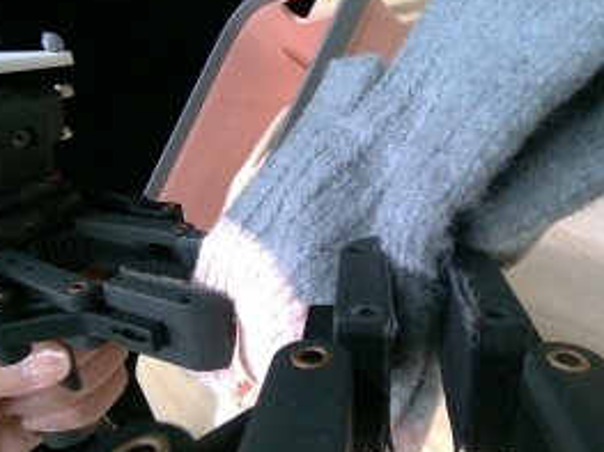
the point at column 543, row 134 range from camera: 8.4 centimetres
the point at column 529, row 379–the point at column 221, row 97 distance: 42.3 centimetres
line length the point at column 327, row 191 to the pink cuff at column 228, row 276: 4.2 centimetres
